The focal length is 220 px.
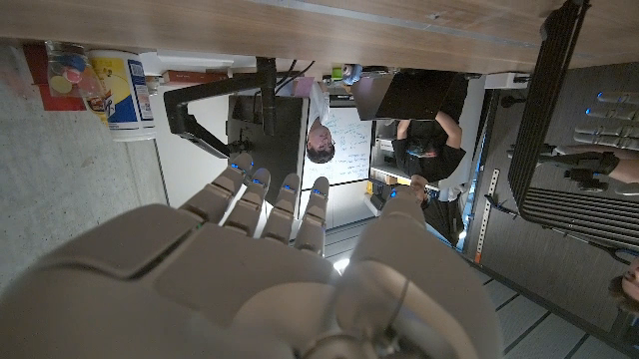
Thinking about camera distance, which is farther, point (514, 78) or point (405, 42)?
point (514, 78)

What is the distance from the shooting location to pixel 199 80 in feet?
2.99

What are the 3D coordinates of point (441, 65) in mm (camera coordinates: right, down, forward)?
(351, -307, 614)

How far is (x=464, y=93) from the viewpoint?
1.52m

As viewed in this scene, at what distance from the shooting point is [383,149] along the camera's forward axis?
2.70 m

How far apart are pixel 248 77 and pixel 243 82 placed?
17 millimetres

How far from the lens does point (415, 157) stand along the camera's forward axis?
180.3 cm

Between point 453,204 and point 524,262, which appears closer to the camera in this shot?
point 524,262

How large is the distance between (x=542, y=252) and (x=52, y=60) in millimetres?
2665

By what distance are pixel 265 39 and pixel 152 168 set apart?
5.918ft

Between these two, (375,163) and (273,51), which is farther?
(375,163)

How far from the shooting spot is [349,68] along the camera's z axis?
0.80 metres

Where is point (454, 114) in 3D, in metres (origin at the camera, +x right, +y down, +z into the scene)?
(1.015, -0.476, 1.610)

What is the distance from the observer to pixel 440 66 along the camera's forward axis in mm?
630

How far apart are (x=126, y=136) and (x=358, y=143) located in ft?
7.49

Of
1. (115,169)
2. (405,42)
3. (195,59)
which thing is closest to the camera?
(405,42)

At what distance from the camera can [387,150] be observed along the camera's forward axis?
265.9 cm

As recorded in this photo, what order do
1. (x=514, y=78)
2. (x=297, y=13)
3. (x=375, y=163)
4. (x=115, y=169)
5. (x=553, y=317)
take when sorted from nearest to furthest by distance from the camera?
(x=297, y=13)
(x=514, y=78)
(x=115, y=169)
(x=553, y=317)
(x=375, y=163)

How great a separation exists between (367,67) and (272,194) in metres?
0.58

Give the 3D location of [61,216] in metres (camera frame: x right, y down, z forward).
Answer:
(-0.703, 0.082, 0.613)

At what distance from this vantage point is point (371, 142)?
2.71m

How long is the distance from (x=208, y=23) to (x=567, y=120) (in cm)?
239.1

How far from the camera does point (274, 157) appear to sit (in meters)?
0.78
